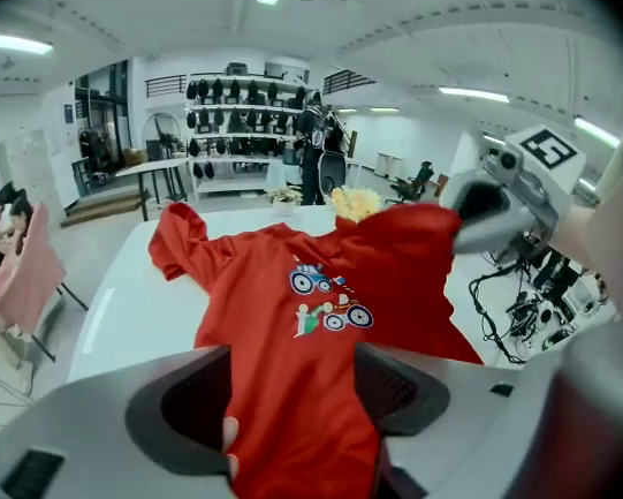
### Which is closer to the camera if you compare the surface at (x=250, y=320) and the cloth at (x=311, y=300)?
The surface at (x=250, y=320) sits closer.

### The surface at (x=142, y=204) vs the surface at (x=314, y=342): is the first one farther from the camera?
yes

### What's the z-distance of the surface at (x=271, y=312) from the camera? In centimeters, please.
20.8 centimeters from the camera.

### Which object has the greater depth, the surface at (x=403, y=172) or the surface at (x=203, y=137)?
The surface at (x=403, y=172) is more distant.

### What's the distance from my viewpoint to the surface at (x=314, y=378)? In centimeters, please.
Roughly 15.8 centimeters from the viewpoint.

